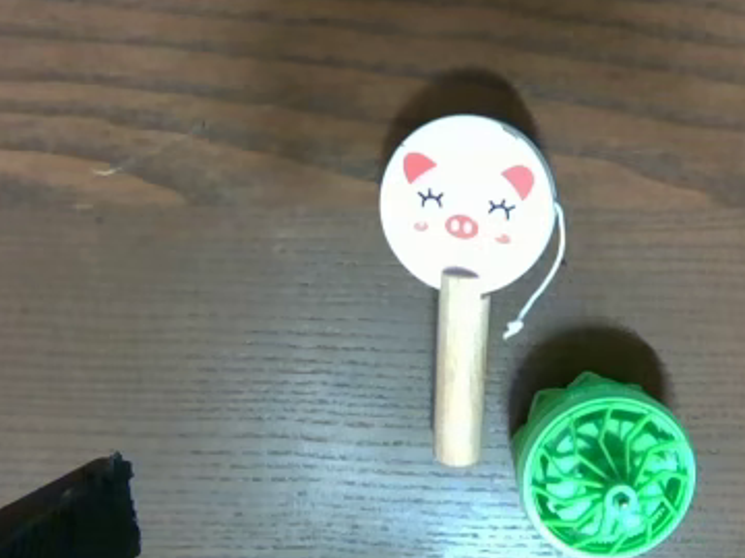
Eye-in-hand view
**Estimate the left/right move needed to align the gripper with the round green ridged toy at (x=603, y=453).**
Should be 4.5 cm to the right.

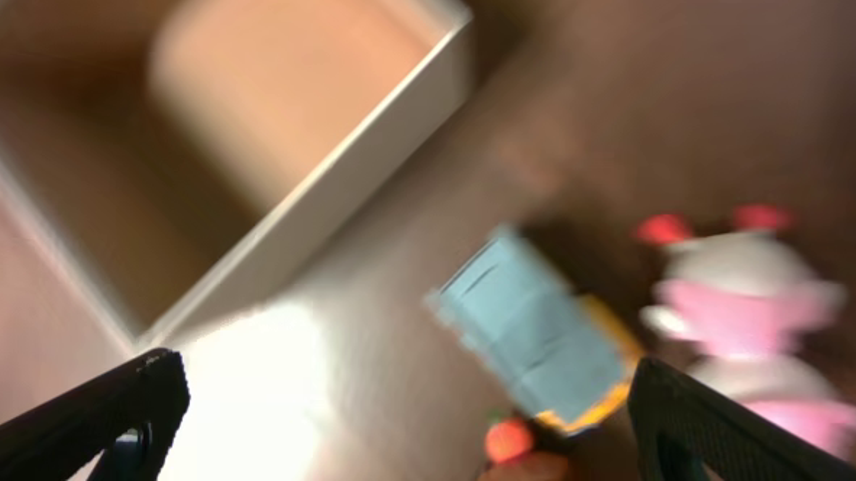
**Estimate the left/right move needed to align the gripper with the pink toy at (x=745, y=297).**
Should be 15.1 cm to the right.

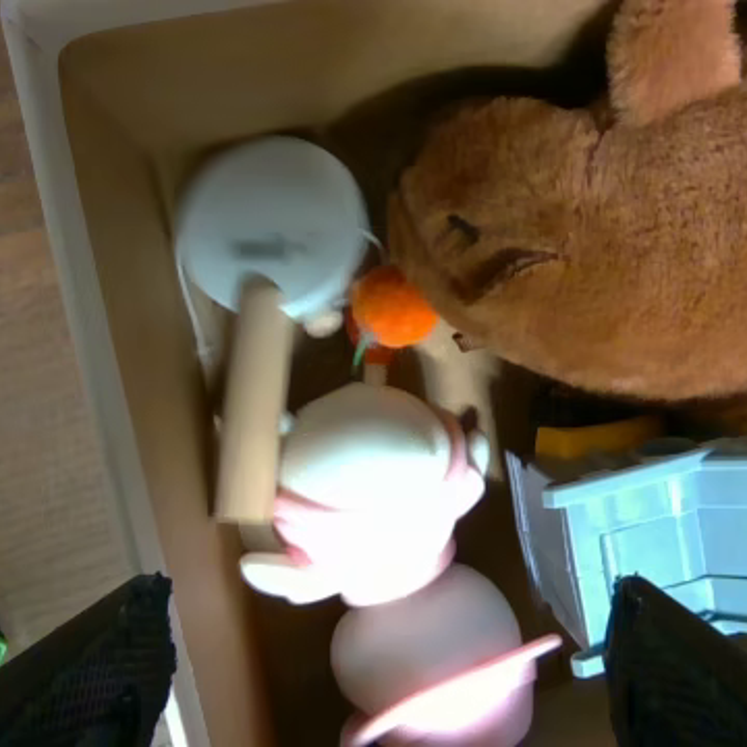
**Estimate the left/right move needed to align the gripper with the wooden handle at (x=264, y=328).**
Should be 2.9 cm to the left.

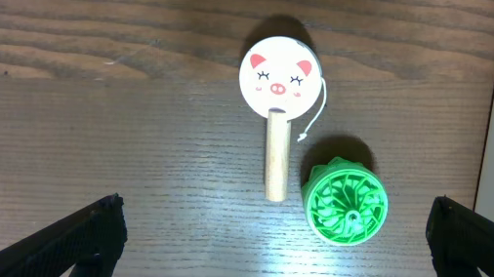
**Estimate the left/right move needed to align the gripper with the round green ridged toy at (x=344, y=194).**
Should be 4.4 cm to the right.

